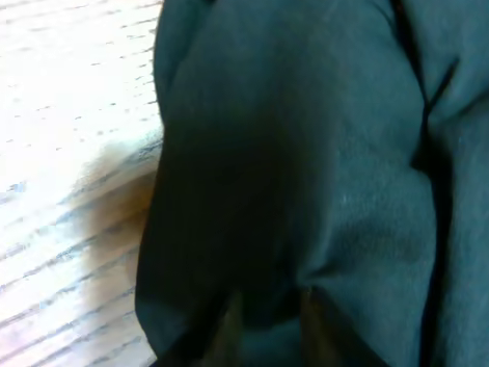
* **TCP vertical move in camera frame for the black garment at column 355, row 149:** up
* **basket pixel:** not found
